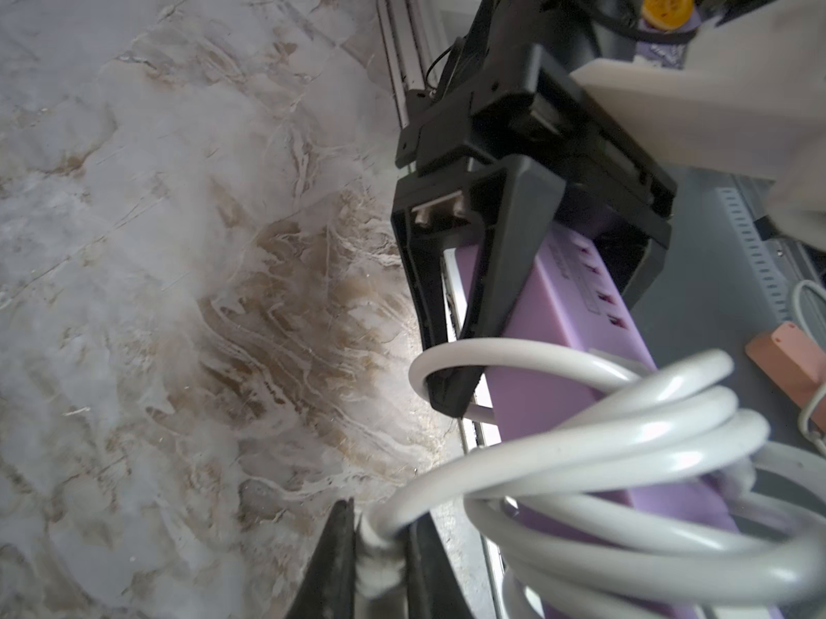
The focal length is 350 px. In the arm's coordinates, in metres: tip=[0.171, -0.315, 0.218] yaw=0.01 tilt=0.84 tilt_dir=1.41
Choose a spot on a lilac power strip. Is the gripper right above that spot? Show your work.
Lilac power strip: pixel (569, 310)
Going straight down, the gripper lands at: (382, 519)
Error right in the picture ~ 0.054 m
Error up in the picture ~ 0.052 m
Picture right, in the arm's axes = (cos(yaw), sin(yaw)) = (cos(0.01), sin(0.01)) = (1.000, 0.010)
Picture up, in the arm's axes = (-sin(yaw), cos(yaw)) = (-0.010, 1.000)
Move = error right * picture right + error up * picture up = 0.054 * (1.000, 0.010) + 0.052 * (-0.010, 1.000) = (0.053, 0.053) m
Goal = tip + move = (0.171, -0.315) + (0.053, 0.053) = (0.224, -0.262) m
Length of the move = sqrt(0.053**2 + 0.053**2) = 0.075 m
Lined up (within 0.02 m)? 0.075 >= 0.02, so no
